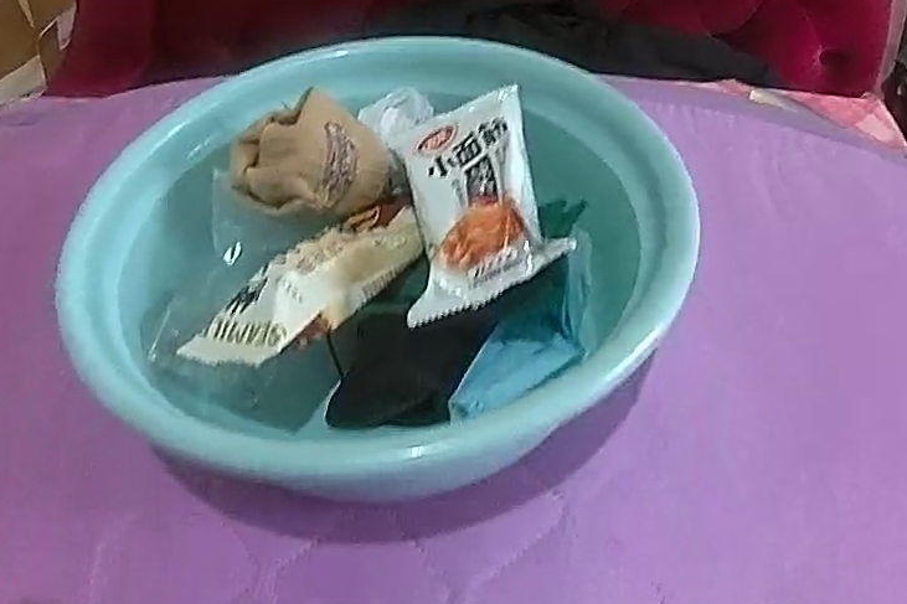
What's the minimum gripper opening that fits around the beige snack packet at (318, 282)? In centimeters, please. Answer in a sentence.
In reality, the beige snack packet at (318, 282) is 3.9 centimeters wide.
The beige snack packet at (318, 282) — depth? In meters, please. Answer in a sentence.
The estimated depth of the beige snack packet at (318, 282) from the camera is 0.314 meters.
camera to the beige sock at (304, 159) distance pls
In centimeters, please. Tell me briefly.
The beige sock at (304, 159) sits 32.9 centimeters from the camera.
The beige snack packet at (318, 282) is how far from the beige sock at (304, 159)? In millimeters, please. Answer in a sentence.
In the real scene, the beige sock at (304, 159) and the beige snack packet at (318, 282) are separated by 62 millimeters, point to point.
